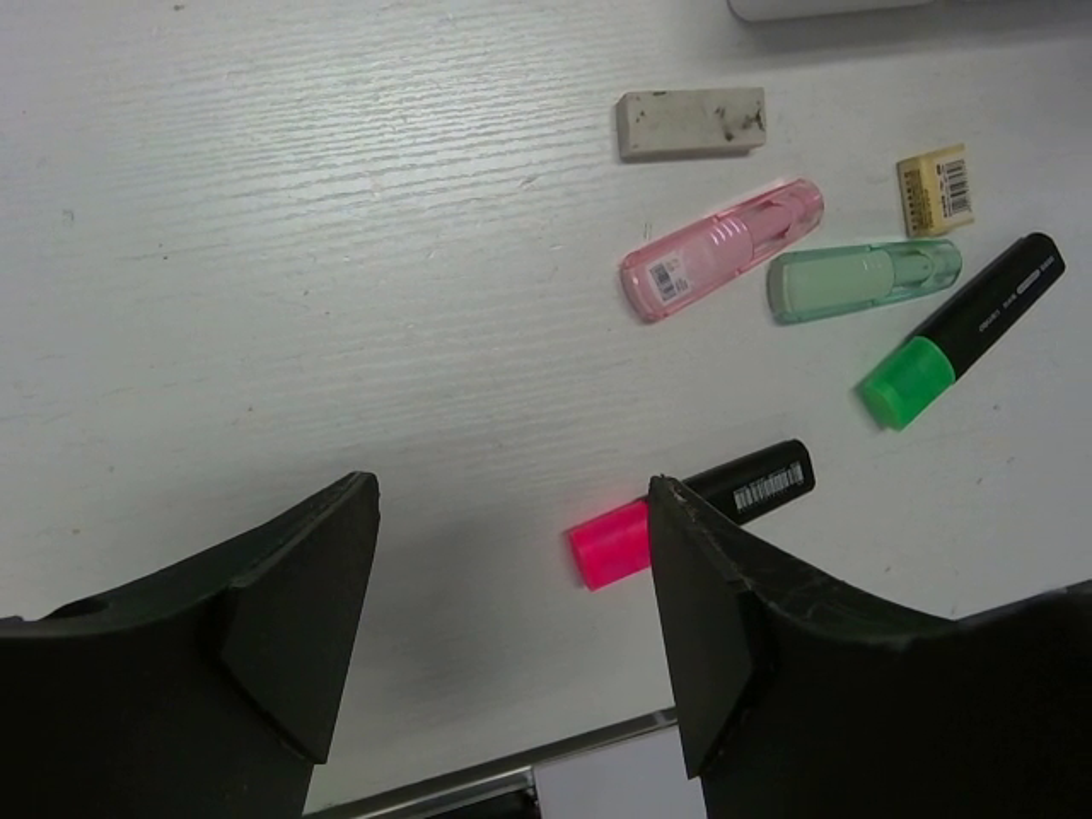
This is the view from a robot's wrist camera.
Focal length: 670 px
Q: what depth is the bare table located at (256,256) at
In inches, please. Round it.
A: 9
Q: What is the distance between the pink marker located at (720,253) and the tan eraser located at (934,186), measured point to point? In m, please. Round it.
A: 0.10
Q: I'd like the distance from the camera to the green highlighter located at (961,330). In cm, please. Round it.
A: 28
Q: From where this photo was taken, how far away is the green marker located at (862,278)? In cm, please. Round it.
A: 26
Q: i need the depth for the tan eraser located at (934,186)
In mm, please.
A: 265
